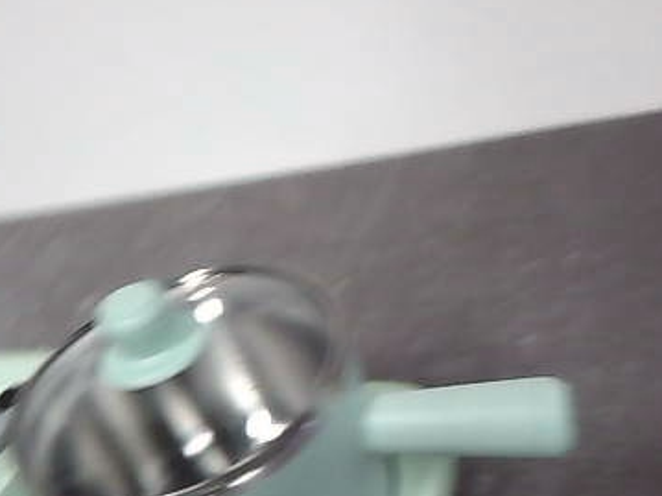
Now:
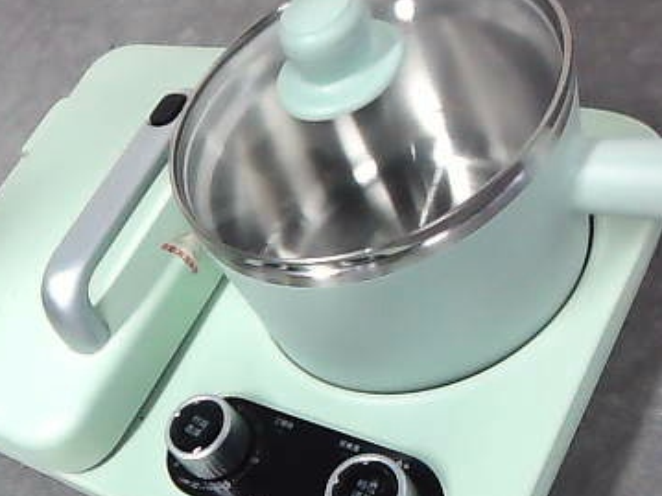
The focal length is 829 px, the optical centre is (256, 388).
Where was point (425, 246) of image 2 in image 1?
[242, 481]
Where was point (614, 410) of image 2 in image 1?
out of view
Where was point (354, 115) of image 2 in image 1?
[174, 388]
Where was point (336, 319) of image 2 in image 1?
out of view
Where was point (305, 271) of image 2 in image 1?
out of view
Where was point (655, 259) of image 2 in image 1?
out of view
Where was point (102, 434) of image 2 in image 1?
out of view
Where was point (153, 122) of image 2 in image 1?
out of view
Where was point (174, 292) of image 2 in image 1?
out of view
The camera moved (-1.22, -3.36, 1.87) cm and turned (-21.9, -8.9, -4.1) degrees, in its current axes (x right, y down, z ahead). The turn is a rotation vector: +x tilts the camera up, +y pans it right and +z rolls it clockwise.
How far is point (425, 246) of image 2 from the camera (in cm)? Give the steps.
Same point in image 1: (242, 481)
Lens distortion: small
Corrected for the turn = (242, 481) rotated by (21.9, 8.9, 4.1) degrees = (380, 161)
Parallax in y = 161 - 246 = -85 px
Pixels from centre = 161 - 388 = -227 px
Depth = (focal length × move down - pixels from centre × move ahead) / parallax = (829 × (-3.36) - (-227) × 1.87) / (-85) = (-2785.44 - (-424.49)) / (-85) = -2360.95 / (-85) = 27.8 cm
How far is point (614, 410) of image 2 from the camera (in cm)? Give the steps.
Same point in image 1: out of view, so can't triangulate
Depth by eye ≈ 36.7 cm
